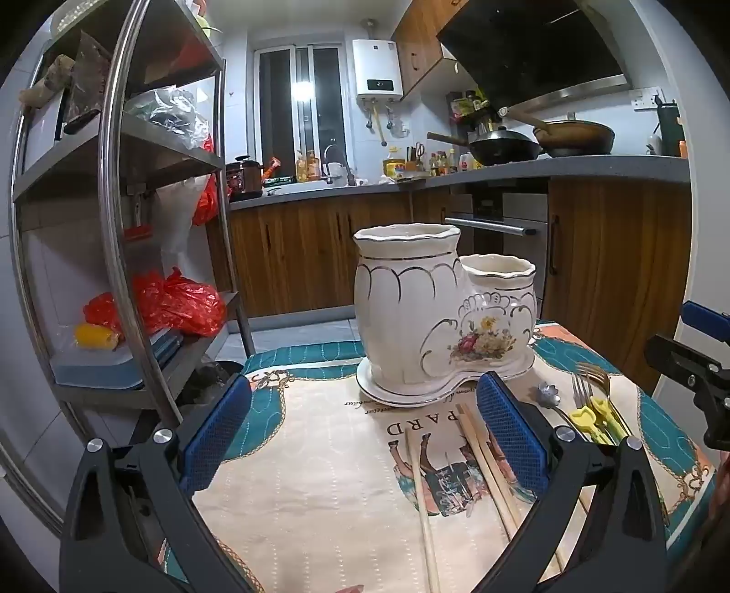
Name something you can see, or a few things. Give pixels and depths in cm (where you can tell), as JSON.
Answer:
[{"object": "metal shelf rack", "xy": [113, 228]}, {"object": "white ceramic two-cup utensil holder", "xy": [438, 319], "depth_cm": 19.5}, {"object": "table cloth", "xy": [319, 455], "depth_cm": 19.2}]

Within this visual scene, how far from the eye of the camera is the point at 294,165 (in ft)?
6.525

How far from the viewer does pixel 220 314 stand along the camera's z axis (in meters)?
0.612

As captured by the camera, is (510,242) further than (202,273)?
No

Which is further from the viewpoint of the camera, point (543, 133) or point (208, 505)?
point (543, 133)

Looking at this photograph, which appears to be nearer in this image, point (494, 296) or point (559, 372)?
point (494, 296)

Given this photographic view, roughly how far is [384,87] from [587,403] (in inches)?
86.59

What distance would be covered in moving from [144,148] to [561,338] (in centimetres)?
74.4

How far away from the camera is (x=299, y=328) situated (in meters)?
1.651

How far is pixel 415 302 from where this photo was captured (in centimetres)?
19.1

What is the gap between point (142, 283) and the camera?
48.4 cm

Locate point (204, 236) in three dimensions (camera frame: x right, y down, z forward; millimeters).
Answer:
(-895, -355, 1402)

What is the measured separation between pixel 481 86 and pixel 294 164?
1480 millimetres

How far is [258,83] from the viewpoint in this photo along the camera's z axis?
5.579 ft

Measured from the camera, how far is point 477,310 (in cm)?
21.3

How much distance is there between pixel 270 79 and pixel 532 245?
2.332m

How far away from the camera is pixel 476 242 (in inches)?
37.91

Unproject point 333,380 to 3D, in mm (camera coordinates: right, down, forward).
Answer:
(-29, 85, 284)
